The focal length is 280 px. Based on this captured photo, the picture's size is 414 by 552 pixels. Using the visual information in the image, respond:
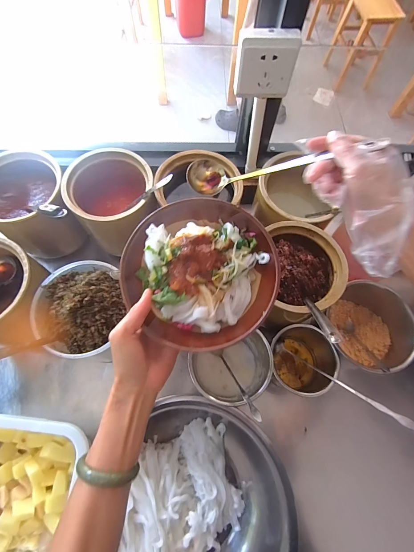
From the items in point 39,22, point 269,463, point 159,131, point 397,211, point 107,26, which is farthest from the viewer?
point 159,131

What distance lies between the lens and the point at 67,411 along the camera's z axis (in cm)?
51.4

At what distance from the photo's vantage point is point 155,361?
0.322m

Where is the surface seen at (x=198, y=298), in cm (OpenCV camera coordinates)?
(-0.9, 2.6, 31.8)

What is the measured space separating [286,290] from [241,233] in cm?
15.4

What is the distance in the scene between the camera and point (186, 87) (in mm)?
1953

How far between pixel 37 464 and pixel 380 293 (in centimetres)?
66.0

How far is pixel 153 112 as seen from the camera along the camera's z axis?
2.041 meters

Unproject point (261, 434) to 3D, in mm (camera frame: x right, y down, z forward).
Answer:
(85, 243, 426)

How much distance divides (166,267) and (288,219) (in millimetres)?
262

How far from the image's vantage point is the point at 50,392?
1.723 feet

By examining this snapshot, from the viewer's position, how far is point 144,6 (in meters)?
1.609

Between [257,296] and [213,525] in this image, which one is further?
[213,525]

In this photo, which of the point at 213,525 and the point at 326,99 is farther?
the point at 326,99

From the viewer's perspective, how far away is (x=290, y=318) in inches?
19.53

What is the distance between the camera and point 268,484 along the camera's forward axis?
421mm

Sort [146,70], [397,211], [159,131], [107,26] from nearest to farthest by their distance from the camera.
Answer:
1. [397,211]
2. [107,26]
3. [146,70]
4. [159,131]

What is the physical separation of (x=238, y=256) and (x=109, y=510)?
0.974 ft

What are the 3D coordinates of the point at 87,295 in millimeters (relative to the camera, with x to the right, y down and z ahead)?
(-183, 30, 422)

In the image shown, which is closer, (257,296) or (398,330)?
(257,296)

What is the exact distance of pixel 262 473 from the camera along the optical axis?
430 mm

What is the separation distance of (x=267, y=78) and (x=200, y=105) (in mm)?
1856

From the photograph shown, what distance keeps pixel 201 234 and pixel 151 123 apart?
2.097 metres
